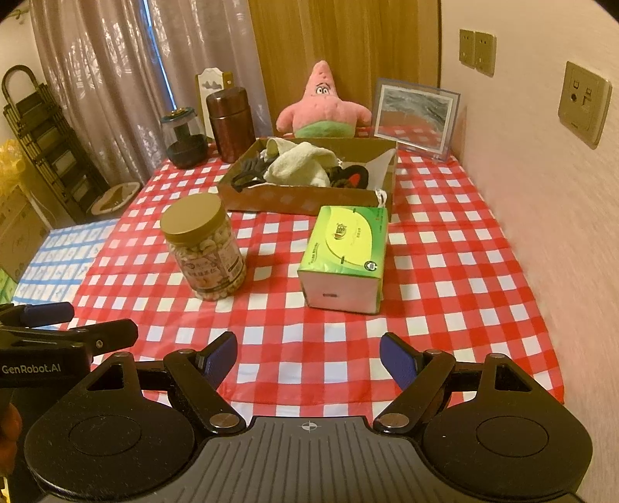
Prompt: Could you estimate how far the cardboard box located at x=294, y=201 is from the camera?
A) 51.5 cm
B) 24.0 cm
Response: A)

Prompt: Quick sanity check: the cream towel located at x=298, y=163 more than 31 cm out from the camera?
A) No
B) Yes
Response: B)

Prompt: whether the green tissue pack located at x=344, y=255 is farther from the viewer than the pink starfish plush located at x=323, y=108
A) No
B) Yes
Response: A)

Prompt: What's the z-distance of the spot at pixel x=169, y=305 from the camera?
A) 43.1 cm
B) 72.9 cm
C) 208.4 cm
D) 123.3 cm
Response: A)

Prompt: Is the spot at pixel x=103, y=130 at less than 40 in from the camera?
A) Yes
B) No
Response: B)

